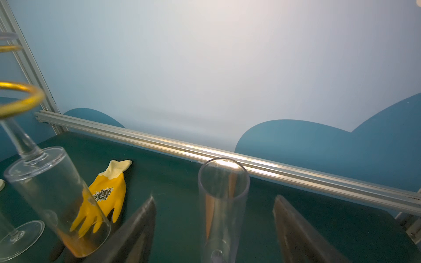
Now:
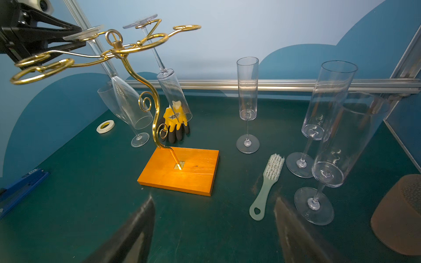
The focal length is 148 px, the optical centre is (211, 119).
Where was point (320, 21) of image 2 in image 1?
[331, 98]
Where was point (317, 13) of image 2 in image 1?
[328, 87]
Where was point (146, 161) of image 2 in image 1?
out of view
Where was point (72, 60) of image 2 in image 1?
moved
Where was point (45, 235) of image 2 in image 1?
out of view
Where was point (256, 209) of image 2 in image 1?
out of view
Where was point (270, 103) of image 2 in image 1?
[255, 189]
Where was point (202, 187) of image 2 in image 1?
out of view
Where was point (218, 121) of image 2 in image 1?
[173, 214]
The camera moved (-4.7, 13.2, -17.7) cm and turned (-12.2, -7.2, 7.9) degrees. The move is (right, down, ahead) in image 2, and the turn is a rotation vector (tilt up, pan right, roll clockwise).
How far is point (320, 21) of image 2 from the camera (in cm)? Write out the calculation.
Same point in image 1: (331, 98)
Lens distortion: small, but non-square pixels can throw off triangulation
Estimated depth ≈ 43.1 cm
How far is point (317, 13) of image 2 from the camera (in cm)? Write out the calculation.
Same point in image 1: (328, 87)
Lens distortion: small, but non-square pixels can throw off triangulation
Estimated depth ≈ 42.2 cm
